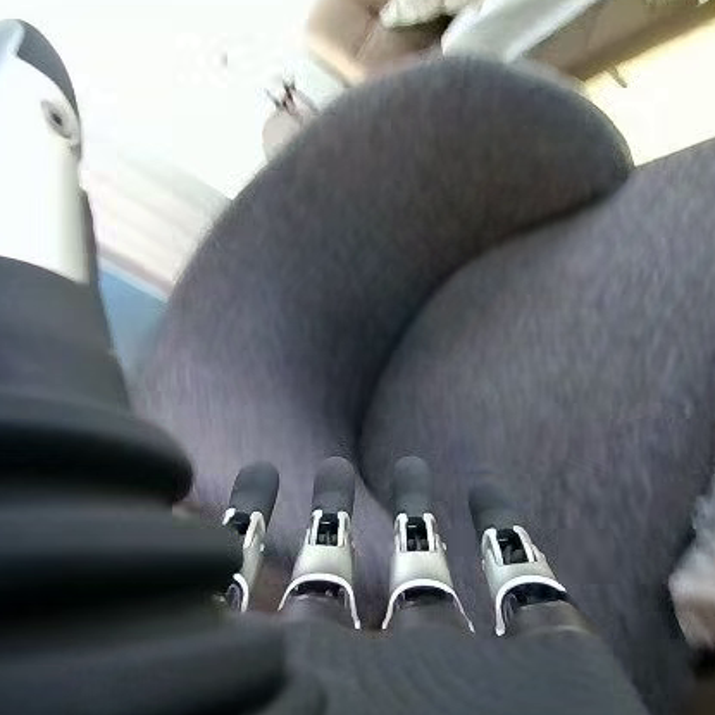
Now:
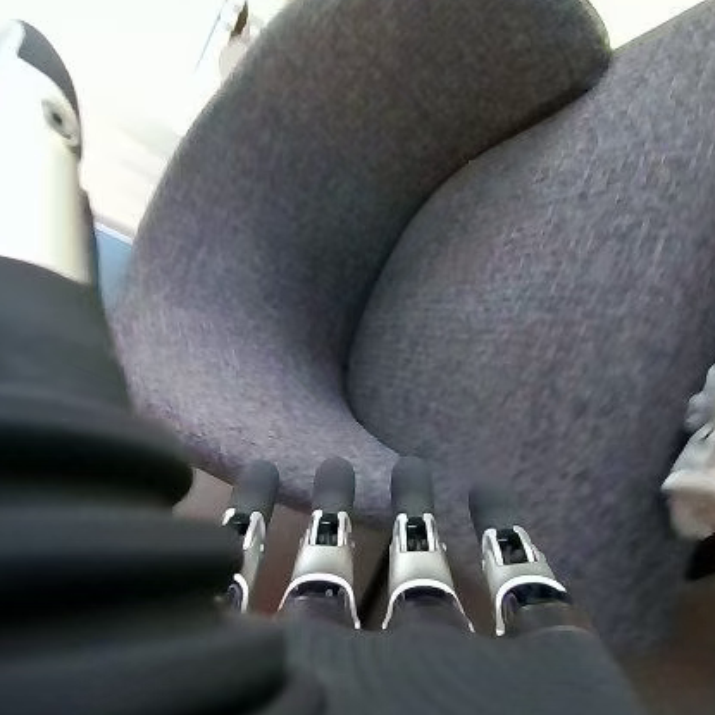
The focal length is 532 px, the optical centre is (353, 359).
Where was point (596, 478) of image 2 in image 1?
[606, 580]
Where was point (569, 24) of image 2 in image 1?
[592, 139]
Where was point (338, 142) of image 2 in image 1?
[369, 220]
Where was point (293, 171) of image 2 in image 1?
[324, 243]
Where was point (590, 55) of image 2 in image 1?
[611, 168]
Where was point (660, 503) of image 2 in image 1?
[666, 606]
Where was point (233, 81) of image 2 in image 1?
[275, 161]
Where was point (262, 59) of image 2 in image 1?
[304, 145]
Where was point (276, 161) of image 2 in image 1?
[309, 233]
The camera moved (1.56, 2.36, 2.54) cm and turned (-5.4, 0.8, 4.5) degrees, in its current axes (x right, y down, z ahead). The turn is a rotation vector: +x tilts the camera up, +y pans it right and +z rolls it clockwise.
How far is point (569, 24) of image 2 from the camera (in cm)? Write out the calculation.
In image 1: (592, 139)
Lens distortion: too large to triangulate
Estimated depth ≈ 61.5 cm
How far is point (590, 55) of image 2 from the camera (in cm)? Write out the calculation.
In image 1: (611, 168)
Lens distortion: too large to triangulate
Estimated depth ≈ 62.7 cm
